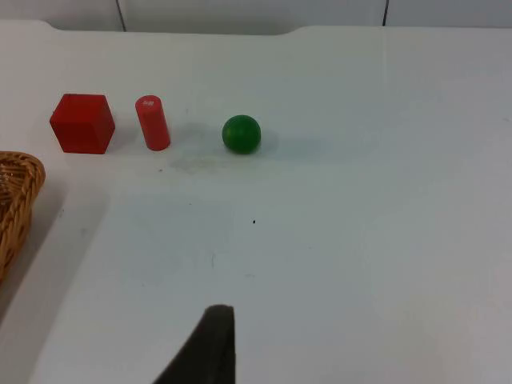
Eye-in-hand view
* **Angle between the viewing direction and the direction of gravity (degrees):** 42 degrees
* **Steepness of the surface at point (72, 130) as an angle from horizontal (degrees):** 88 degrees
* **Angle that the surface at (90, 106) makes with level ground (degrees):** 2 degrees
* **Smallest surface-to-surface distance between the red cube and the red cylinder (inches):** 1.8 in
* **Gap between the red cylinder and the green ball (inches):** 2.6 in
